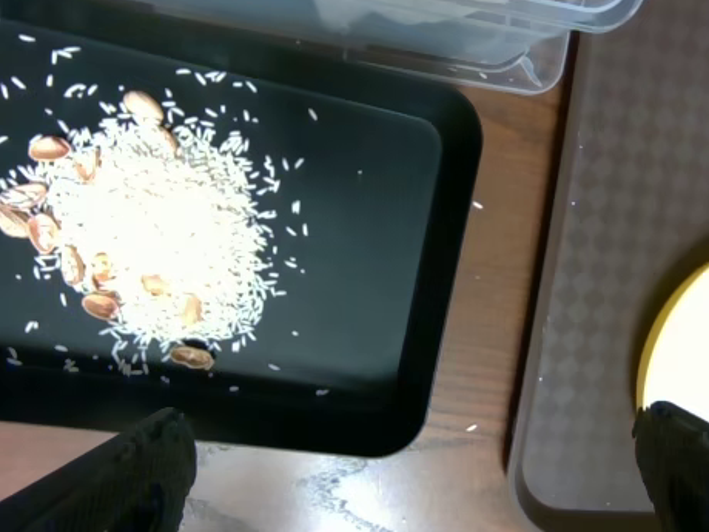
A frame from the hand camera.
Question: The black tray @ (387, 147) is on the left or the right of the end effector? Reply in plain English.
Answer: Left, that's it.

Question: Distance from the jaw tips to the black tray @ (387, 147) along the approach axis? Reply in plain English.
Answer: 20.0 cm.

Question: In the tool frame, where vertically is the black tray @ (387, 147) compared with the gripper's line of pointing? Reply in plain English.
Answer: Go 0.5 cm up.

